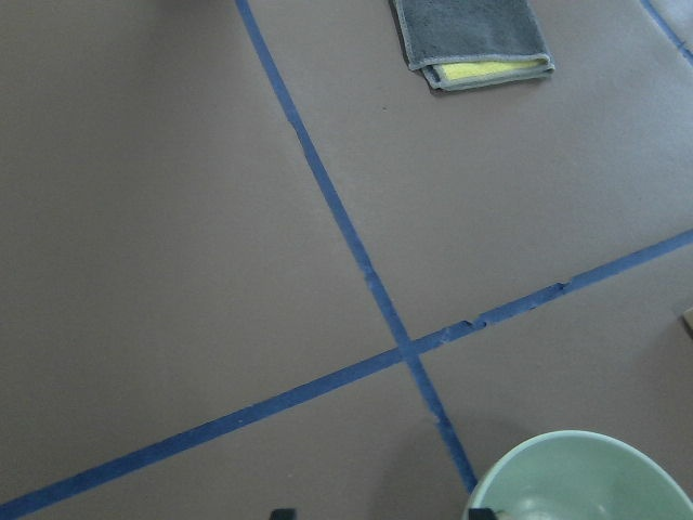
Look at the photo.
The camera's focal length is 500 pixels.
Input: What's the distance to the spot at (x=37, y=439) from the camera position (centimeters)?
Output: 27.7 cm
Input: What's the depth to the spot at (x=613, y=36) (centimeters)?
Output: 47.6 cm
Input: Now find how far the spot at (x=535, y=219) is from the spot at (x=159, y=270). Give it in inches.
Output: 10.7 in
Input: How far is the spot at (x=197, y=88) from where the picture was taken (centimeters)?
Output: 38.4 cm
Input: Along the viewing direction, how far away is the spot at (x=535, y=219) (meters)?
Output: 0.381 m
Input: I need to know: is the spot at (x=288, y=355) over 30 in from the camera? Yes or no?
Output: no
